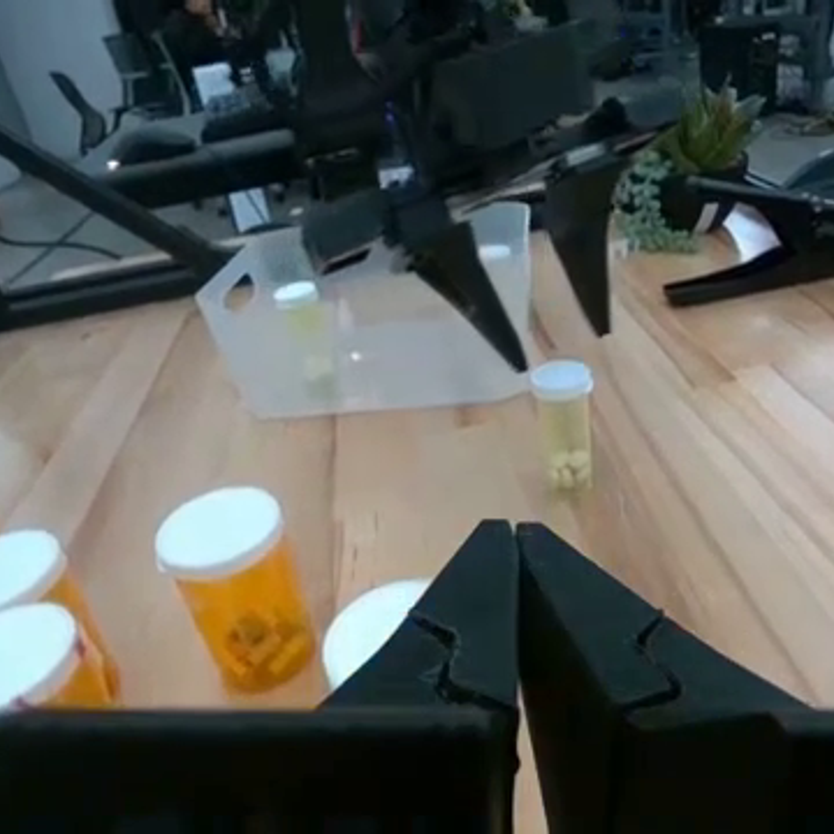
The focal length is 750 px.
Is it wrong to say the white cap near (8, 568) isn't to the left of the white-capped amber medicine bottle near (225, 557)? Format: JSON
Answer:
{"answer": "yes"}
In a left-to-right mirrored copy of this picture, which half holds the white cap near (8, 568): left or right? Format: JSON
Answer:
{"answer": "right"}
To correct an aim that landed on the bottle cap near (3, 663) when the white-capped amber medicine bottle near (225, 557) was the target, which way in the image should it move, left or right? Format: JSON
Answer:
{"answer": "right"}
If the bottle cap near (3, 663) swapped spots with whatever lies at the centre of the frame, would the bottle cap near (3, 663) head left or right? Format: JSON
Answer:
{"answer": "right"}
